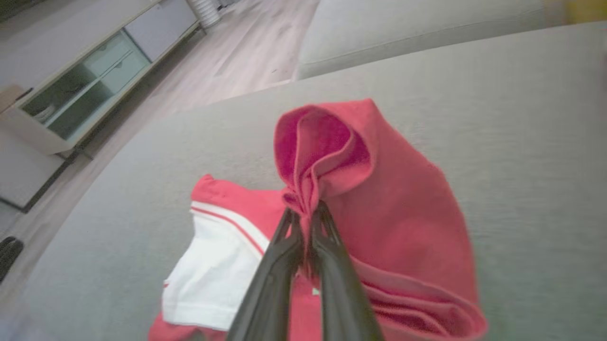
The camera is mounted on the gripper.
Prompt: Say the depth of the point at 414,76.
1) 191 mm
2) 831 mm
3) 311 mm
4) 509 mm
Response: 3) 311 mm

Prompt: Say the depth of the point at 51,95.
1) 2832 mm
2) 1501 mm
Response: 2) 1501 mm

Prompt: Say the depth of the point at 376,42.
1) 263 mm
2) 900 mm
3) 487 mm
4) 142 mm
Response: 3) 487 mm

Prompt: Say the depth of the point at 41,171.
1) 1605 mm
2) 3146 mm
Response: 1) 1605 mm

Prompt: Say the depth of the point at 245,80.
1) 1471 mm
2) 2636 mm
Response: 1) 1471 mm

